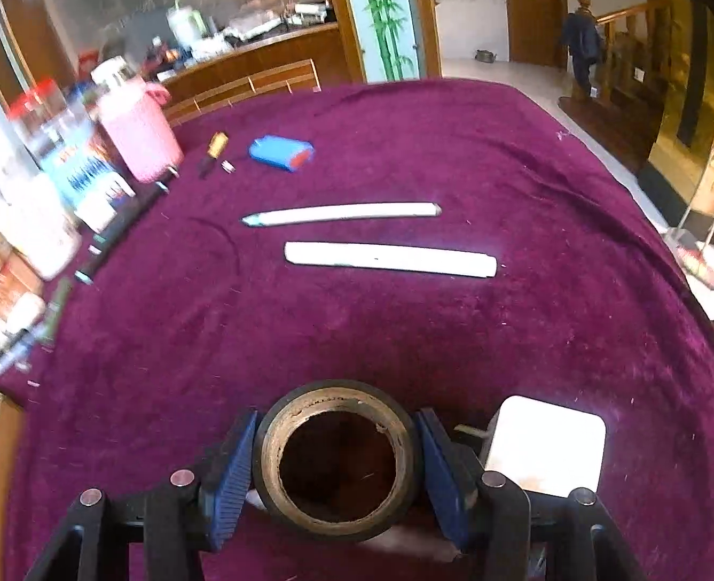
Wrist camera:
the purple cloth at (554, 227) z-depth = 20.2 cm
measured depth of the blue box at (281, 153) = 29.8 cm
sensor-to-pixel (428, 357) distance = 15.7 cm
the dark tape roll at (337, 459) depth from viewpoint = 12.6 cm
